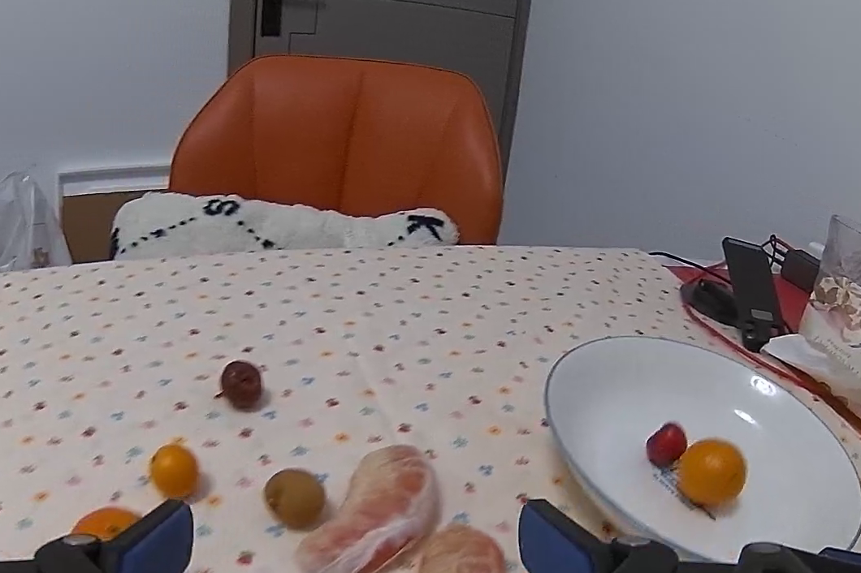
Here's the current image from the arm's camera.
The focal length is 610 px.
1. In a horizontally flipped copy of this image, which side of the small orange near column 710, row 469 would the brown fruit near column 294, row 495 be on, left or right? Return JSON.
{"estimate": "right"}
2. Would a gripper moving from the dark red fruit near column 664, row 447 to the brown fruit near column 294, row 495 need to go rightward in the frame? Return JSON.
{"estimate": "no"}
